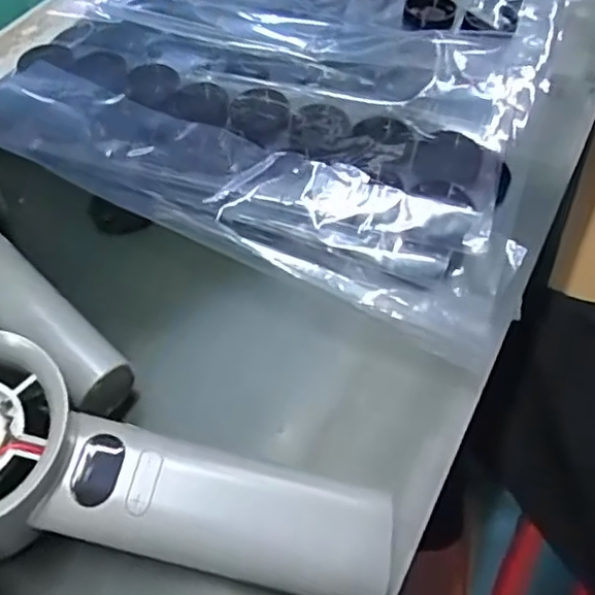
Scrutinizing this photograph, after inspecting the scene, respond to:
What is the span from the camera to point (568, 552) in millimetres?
489

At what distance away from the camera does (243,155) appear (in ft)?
0.956

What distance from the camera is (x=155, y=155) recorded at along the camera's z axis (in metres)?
0.293

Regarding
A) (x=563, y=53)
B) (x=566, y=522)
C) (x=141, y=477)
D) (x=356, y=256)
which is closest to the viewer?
(x=141, y=477)

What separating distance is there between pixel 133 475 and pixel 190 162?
14.4 centimetres

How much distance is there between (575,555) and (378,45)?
0.374 metres

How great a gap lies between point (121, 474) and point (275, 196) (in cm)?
13.1

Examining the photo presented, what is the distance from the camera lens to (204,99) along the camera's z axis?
31.7 centimetres

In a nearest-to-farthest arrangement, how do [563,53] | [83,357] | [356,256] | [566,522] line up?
[83,357], [356,256], [563,53], [566,522]

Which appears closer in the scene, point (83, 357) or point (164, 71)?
point (83, 357)

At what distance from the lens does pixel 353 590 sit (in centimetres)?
20.9

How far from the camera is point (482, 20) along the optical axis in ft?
1.130

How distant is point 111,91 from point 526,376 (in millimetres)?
372

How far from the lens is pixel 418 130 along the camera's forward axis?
0.991 ft

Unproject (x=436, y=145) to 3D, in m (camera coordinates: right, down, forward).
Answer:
(0.066, -0.073, 0.297)

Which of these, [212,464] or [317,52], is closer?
[212,464]

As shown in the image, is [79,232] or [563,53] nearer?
[79,232]

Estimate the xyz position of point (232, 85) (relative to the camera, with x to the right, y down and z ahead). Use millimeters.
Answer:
(-34, -112, 318)

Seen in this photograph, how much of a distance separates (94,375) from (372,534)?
4.12 inches

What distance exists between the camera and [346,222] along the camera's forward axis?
0.278 meters

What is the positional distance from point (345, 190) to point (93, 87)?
0.481ft

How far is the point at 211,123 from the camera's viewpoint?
0.303 m

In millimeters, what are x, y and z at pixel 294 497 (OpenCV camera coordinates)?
(-2, 60, 214)
